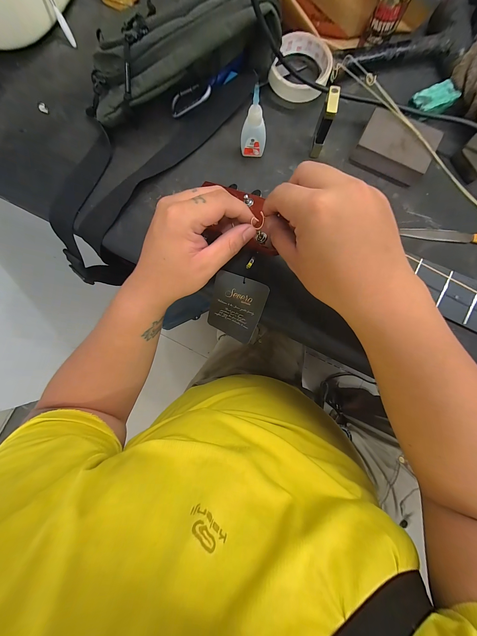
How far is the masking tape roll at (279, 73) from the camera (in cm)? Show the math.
Edge pixels: (313, 35), (287, 101)
True size: about 10.3 cm
Size in pixels = sqrt((313 - 287)^2 + (101 - 35)^2) = 71 px
Focal length: about 220 px
Depth = focal length * true size / size in pixels = 220 * 10.3 / 71 = 31.9 cm
